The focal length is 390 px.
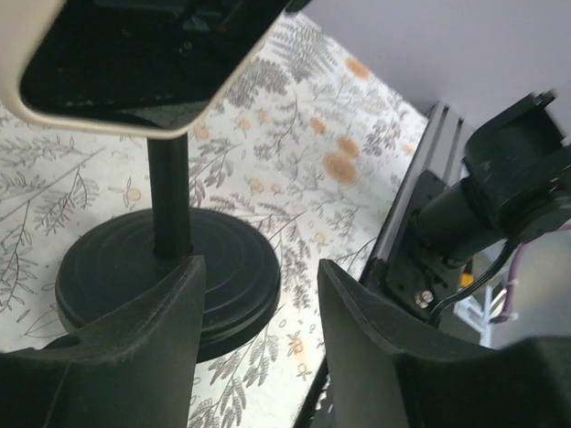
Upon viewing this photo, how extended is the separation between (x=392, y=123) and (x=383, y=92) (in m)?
0.062

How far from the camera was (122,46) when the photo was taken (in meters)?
0.081

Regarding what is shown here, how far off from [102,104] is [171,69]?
0.019m

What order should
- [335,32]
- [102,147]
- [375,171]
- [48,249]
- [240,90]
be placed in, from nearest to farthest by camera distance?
[48,249], [102,147], [240,90], [375,171], [335,32]

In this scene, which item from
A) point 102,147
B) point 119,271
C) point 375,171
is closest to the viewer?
point 119,271

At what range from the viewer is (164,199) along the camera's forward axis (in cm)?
17.5

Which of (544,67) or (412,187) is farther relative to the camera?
(544,67)

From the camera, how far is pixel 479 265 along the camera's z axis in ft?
1.352

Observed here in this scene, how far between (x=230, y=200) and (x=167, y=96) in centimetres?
19.5

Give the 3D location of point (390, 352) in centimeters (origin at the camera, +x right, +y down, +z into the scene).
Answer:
(1.7, 2.3, 6.6)

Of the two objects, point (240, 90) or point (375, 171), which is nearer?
point (240, 90)

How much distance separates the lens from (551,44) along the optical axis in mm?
526

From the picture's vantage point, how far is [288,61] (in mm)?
456

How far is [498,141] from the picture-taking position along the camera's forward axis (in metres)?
0.299

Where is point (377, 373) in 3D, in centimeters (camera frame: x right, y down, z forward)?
(1.7, 2.9, 7.2)

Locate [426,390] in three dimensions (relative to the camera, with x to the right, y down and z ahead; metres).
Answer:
(0.018, 0.023, 0.051)

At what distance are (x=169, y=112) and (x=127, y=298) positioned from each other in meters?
0.097

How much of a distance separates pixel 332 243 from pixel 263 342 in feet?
0.367

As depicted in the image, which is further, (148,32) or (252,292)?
(252,292)

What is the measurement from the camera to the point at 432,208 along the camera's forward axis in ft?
1.196

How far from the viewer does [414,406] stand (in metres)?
0.056

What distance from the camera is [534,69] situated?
0.548 m

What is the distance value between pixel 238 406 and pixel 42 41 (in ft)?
0.673
